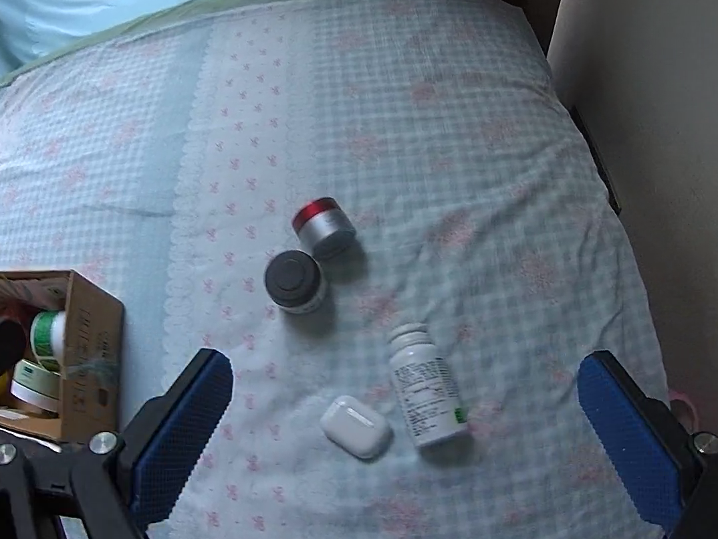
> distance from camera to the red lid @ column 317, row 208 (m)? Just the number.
0.390
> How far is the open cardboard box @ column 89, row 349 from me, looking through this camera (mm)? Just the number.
308
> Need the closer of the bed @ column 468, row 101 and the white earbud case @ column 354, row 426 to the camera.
white earbud case
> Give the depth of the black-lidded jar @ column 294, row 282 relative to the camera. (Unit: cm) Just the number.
36.0
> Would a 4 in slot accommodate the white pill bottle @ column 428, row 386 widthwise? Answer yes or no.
Yes.
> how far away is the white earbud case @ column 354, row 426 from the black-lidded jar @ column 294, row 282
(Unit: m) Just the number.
0.140
